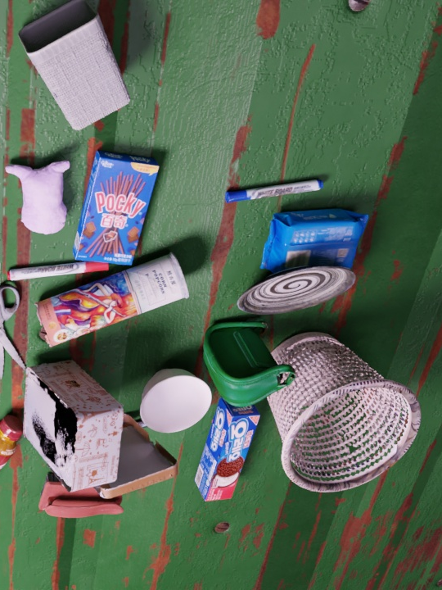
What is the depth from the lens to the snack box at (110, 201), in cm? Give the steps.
Edges: (128, 154), (103, 262)
Physical span parallel to the image plane ≈ 15.2 cm
Apparent span = √((128 - 103)² + (262 - 154)²) = 111 px
Focal length ≈ 750 px
Depth = focal length · physical span / apparent span = 750 · 15.2 / 111 = 102.7 cm
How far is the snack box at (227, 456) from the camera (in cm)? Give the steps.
Edges: (239, 407), (210, 501)
Physical span parallel to the image plane ≈ 17.3 cm
Apparent span = √((239 - 210)² + (501 - 407)²) = 98 px
Depth = focal length · physical span / apparent span = 750 · 17.3 / 98 = 132.4 cm
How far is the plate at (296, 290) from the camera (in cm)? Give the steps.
Edges: (237, 305), (355, 275)
Physical span parallel to the image plane ≈ 18.5 cm
Apparent span = √((355 - 237)² + (305 - 275)²) = 122 px
Depth = focal length · physical span / apparent span = 750 · 18.5 / 122 = 113.7 cm
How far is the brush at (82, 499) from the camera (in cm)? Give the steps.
Edges: (44, 484), (122, 512)
Physical span parallel to the image plane ≈ 14.5 cm
Apparent span = √((122 - 44)² + (512 - 484)²) = 83 px
Depth = focal length · physical span / apparent span = 750 · 14.5 / 83 = 131.0 cm
